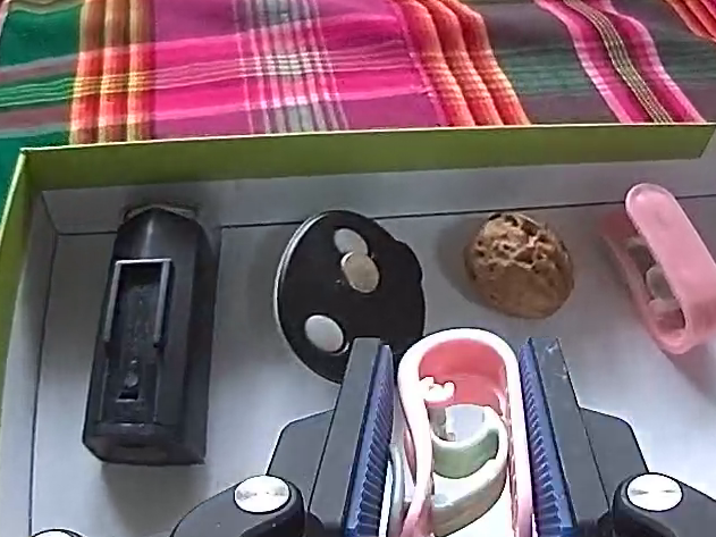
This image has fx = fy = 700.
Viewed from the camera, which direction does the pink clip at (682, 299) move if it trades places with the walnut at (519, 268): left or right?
Left.
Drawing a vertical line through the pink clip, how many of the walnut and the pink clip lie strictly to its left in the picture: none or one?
One.
